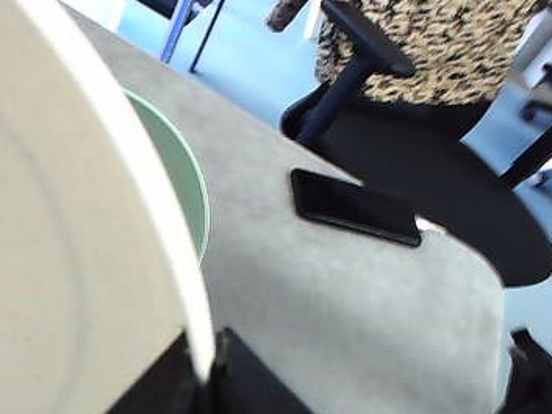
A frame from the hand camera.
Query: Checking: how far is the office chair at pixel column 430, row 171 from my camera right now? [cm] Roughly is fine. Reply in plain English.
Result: Relative to the camera, the office chair at pixel column 430, row 171 sits at a depth of 161 centimetres.
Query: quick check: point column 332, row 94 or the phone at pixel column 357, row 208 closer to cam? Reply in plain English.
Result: Between point column 332, row 94 and the phone at pixel column 357, row 208, the one that comes first in depth is the phone at pixel column 357, row 208.
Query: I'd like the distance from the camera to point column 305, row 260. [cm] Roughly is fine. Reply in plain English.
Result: Point column 305, row 260 appears at a camera distance of 76 centimetres.
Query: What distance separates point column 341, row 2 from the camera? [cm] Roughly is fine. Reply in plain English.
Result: The estimated depth of point column 341, row 2 from the camera is 143 centimetres.
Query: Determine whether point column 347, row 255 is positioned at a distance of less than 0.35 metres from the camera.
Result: no
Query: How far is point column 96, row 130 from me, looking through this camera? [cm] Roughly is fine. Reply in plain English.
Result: The estimated depth of point column 96, row 130 from the camera is 10 centimetres.
